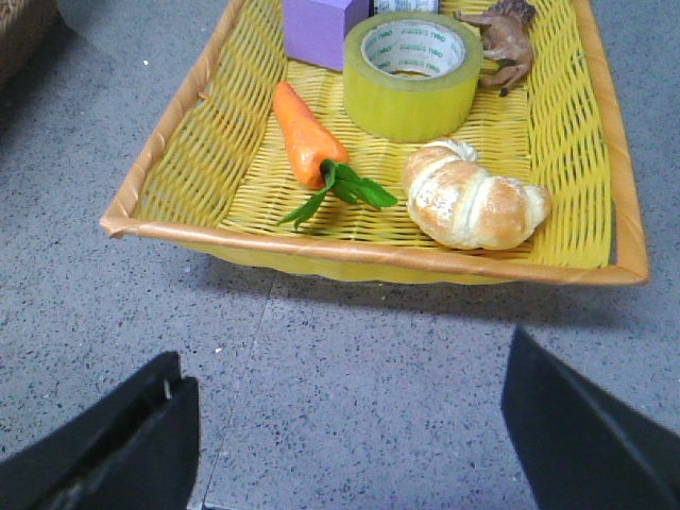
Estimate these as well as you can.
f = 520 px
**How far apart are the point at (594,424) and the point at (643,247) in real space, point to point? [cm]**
22.7 cm

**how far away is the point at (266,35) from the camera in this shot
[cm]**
It's 47.0 cm away.

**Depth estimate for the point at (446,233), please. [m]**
Somewhere near 0.314 m.

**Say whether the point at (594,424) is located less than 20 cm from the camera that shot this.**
yes

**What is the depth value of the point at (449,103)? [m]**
That's 0.395 m.

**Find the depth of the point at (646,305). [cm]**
Its depth is about 33.4 cm.

